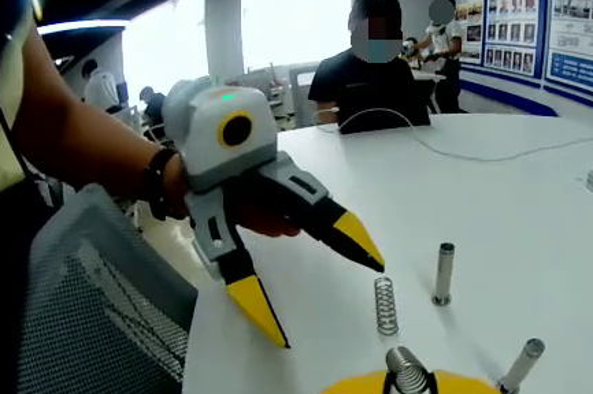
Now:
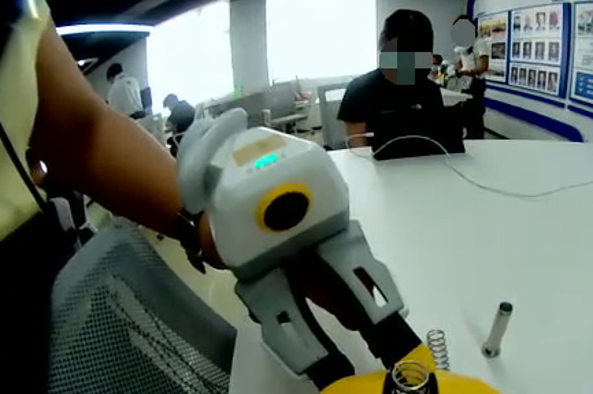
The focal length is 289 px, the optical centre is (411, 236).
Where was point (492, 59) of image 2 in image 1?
[467, 41]
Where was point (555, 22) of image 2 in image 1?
[531, 4]
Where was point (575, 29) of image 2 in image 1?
[551, 11]
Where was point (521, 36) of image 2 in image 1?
[496, 18]
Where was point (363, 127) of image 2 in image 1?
[332, 105]
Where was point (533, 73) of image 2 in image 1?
[508, 54]
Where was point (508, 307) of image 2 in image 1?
[450, 246]
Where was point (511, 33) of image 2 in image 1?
[487, 16]
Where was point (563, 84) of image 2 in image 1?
[539, 64]
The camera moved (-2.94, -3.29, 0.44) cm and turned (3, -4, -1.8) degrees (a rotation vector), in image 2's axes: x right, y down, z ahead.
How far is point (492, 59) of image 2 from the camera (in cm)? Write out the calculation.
Match in image 1: (467, 41)
Lens distortion: too large to triangulate
Depth ≈ 349.1 cm
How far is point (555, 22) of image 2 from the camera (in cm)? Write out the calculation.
Match in image 1: (531, 4)
Lens distortion: too large to triangulate
Depth ≈ 211.6 cm
